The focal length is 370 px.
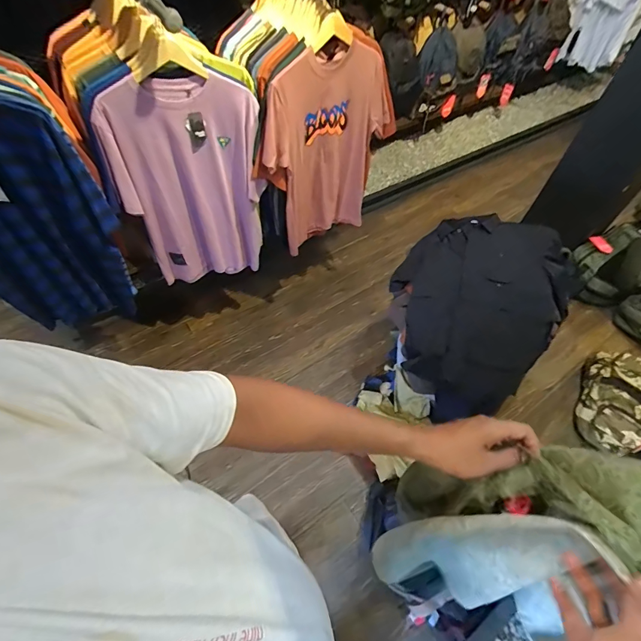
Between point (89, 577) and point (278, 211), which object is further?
point (278, 211)

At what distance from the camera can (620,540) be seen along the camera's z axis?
0.33 metres

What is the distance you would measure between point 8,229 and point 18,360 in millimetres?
1194

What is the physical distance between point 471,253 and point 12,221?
1463 millimetres

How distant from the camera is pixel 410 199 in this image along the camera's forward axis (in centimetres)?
233.4

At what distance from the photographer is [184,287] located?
186.3cm

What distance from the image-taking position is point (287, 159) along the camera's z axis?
1.18m

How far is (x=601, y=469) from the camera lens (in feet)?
1.33

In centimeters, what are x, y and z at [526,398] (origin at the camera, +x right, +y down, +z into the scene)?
(92.3, 34.8, 164.9)

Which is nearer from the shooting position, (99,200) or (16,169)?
(16,169)

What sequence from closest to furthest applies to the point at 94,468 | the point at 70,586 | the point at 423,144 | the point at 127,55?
the point at 70,586 < the point at 94,468 < the point at 127,55 < the point at 423,144

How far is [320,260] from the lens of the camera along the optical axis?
203.0 cm

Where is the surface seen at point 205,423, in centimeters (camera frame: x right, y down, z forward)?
(-11.9, 10.6, 37.8)

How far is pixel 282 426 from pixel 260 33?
3.651 feet

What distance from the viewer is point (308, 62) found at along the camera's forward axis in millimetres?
1024

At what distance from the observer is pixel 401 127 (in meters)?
2.23

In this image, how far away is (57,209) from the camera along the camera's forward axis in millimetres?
1153

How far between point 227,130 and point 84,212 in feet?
1.71

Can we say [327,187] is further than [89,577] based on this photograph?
Yes

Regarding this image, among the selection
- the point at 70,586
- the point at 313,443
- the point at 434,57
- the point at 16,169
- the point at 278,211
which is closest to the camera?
the point at 70,586

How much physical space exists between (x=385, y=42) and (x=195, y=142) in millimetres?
1361

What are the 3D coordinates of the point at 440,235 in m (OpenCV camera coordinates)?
(0.433, -0.307, 1.332)

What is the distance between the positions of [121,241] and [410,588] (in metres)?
1.55
